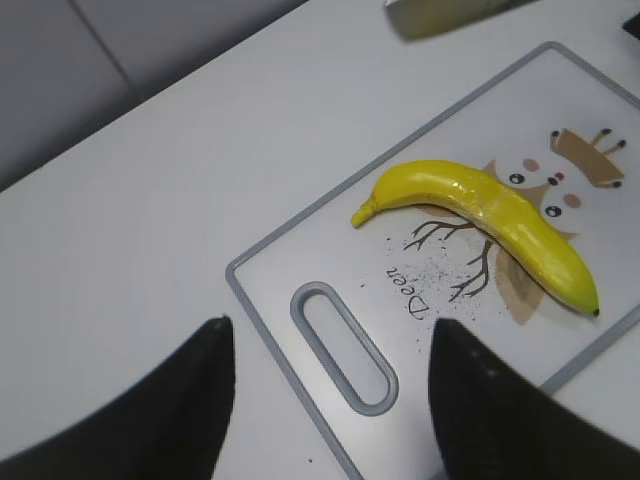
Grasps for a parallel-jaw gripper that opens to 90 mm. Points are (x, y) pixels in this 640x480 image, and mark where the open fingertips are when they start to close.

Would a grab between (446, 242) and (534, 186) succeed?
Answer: Yes

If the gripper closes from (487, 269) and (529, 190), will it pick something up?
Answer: Yes

